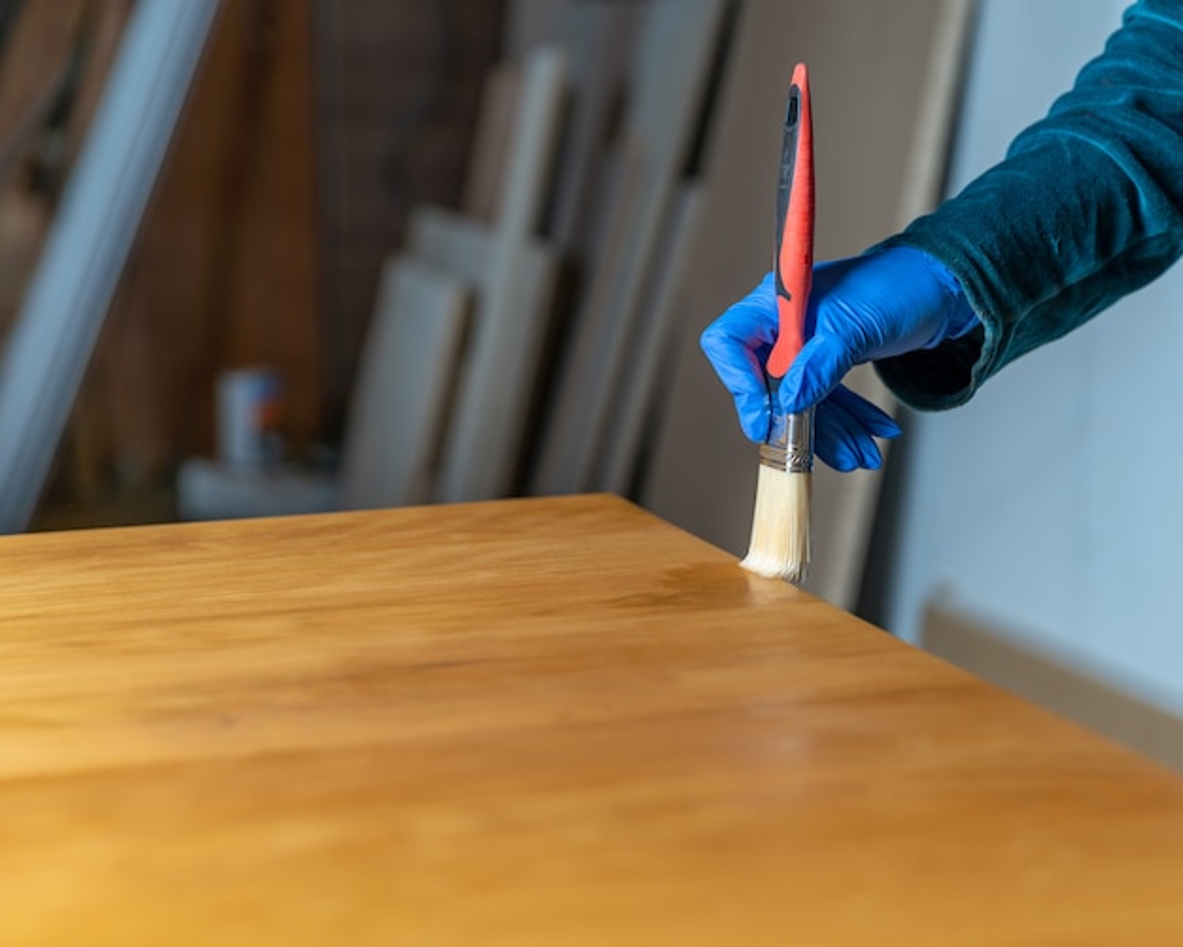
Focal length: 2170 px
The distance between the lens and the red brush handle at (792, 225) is 1.123 metres.
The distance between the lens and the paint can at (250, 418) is 2.418 metres.
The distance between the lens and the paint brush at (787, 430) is 1.154 metres.
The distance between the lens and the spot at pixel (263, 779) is 0.970 metres.
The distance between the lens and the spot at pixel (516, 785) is 0.967 metres.
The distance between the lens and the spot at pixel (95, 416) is 2.488 metres.
